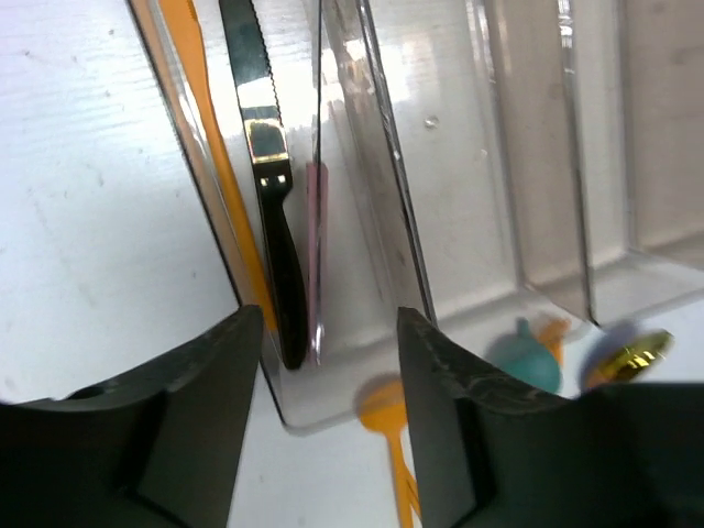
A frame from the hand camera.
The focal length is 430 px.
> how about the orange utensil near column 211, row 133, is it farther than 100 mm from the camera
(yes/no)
Yes.
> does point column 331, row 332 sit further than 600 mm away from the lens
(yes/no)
No.
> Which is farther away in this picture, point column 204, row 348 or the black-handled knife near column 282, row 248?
The black-handled knife near column 282, row 248.
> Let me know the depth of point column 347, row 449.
~276 mm.
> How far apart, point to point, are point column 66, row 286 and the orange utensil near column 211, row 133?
~107 mm.
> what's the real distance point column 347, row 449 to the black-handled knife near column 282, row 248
~140 mm.
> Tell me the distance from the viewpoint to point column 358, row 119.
~221 mm.
